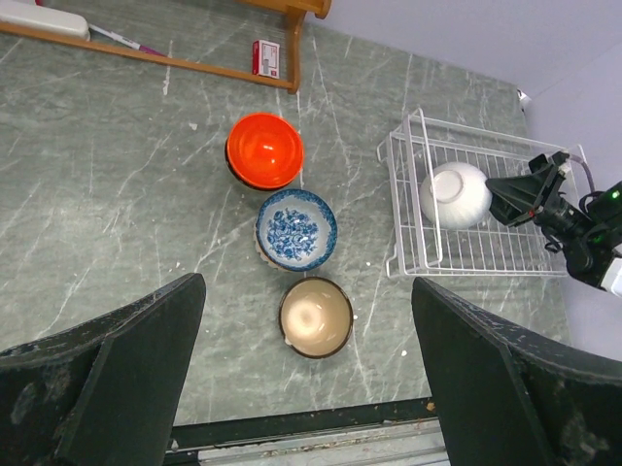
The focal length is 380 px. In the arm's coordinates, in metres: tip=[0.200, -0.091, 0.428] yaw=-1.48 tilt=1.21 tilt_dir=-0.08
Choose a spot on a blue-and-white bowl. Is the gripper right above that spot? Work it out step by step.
Blue-and-white bowl: at (296, 223)
Going straight down, the gripper lands at: (193, 334)
Gap right in the image ~ 0.136 m
Gap up in the image ~ 0.166 m
Image right, in the arm's axes = (cos(yaw), sin(yaw)) = (cos(-1.48), sin(-1.48)) = (0.091, -0.996)
Image up, in the arm's axes = (-sin(yaw), cos(yaw)) = (0.996, 0.091)
Move = gap right * image right + gap up * image up = 0.136 * (0.091, -0.996) + 0.166 * (0.996, 0.091) = (0.178, -0.120) m
Goal = tip + move = (0.200, -0.091) + (0.178, -0.120) = (0.378, -0.211) m
Distance to move = sqrt(0.178**2 + (-0.120)**2) = 0.215 m
Lined up (within 0.02 m)? 0.215 >= 0.02, so no
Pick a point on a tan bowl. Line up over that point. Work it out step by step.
Tan bowl: at (316, 316)
Going straight down, the gripper lands at: (193, 334)
Gap right in the image ~ 0.177 m
Gap up in the image ~ 0.031 m
Image right, in the arm's axes = (cos(yaw), sin(yaw)) = (cos(-1.48), sin(-1.48)) = (0.091, -0.996)
Image up, in the arm's axes = (-sin(yaw), cos(yaw)) = (0.996, 0.091)
Move = gap right * image right + gap up * image up = 0.177 * (0.091, -0.996) + 0.031 * (0.996, 0.091) = (0.047, -0.173) m
Goal = tip + move = (0.200, -0.091) + (0.047, -0.173) = (0.247, -0.264) m
Distance to move = sqrt(0.047**2 + (-0.173)**2) = 0.179 m
Lined up before moving (within 0.02 m)? 0.179 >= 0.02, so no
